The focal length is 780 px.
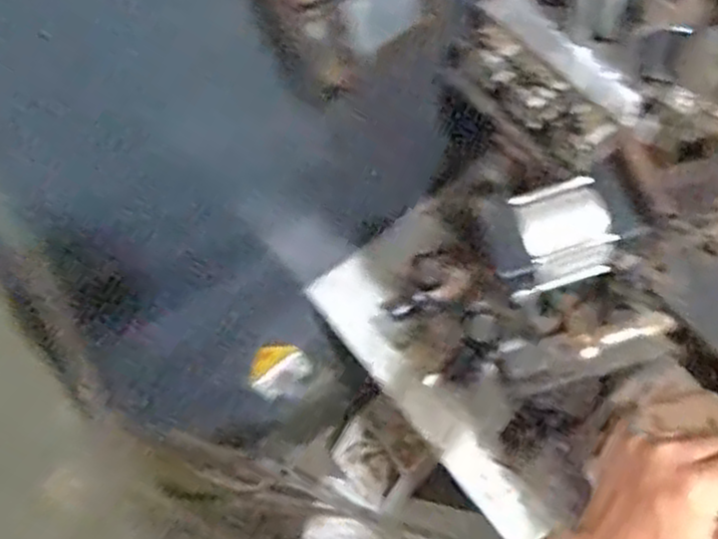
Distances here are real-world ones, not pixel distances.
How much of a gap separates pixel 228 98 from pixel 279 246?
225mm

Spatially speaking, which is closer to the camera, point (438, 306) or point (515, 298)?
point (515, 298)

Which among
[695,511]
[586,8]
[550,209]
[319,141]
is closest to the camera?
[695,511]

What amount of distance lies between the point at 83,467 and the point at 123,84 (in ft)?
3.678

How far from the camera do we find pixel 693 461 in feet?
1.424

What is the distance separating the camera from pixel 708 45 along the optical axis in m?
0.670

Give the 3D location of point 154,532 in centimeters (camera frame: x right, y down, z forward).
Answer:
(-34.8, 46.1, 153.4)

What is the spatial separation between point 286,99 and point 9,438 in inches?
46.18

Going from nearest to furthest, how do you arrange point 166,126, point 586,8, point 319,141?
point 586,8 → point 166,126 → point 319,141

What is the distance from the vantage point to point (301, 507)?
4.888 feet

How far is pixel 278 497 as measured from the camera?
4.896 feet

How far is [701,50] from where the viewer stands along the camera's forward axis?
674 millimetres

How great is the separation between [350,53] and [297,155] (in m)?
0.309

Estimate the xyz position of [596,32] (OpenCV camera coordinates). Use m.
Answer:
(0.241, -0.241, 0.745)

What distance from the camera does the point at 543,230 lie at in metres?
0.606

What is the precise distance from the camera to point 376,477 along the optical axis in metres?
1.489

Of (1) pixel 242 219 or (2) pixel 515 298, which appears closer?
(2) pixel 515 298

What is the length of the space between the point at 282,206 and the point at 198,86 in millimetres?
202

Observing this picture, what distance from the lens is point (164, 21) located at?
2.392 ft

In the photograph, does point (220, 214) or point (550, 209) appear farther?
point (220, 214)

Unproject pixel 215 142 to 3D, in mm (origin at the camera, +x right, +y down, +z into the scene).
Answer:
(-150, -142, 876)

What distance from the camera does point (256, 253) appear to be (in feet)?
3.286

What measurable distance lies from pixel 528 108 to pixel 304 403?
674mm
